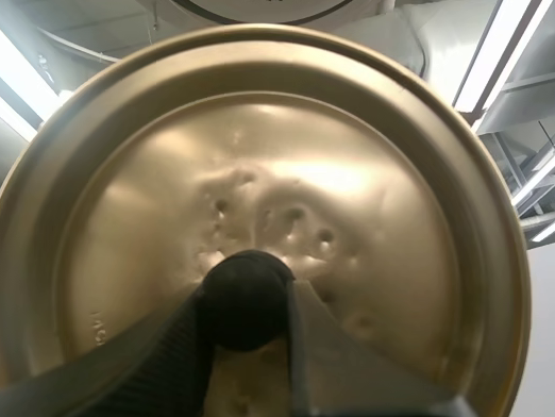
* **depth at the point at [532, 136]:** 342.0 cm
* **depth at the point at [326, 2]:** 121.8 cm
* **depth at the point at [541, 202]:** 463.1 cm
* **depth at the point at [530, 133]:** 336.1 cm
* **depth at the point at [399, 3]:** 197.3 cm
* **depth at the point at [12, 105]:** 153.6 cm
